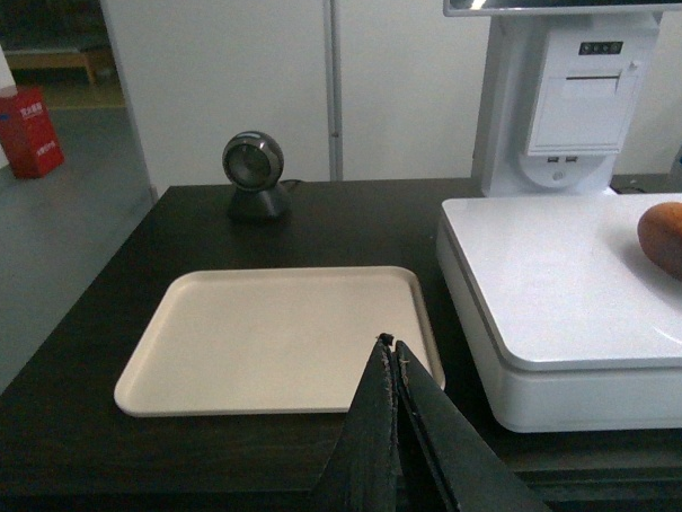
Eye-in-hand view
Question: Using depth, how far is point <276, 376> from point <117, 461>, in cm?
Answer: About 14.7 centimeters, straight-line.

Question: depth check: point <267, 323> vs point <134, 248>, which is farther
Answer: Point <134, 248>, it's more distant.

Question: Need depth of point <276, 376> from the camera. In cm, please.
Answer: Close to 43.4 centimeters.

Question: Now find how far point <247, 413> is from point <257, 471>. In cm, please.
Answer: approx 5.5 centimeters

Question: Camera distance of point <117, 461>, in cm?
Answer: Looks like 36.5 centimeters.

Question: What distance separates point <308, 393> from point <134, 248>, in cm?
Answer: Just about 38.6 centimeters.

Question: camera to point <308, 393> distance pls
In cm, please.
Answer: Approximately 41.3 centimeters.

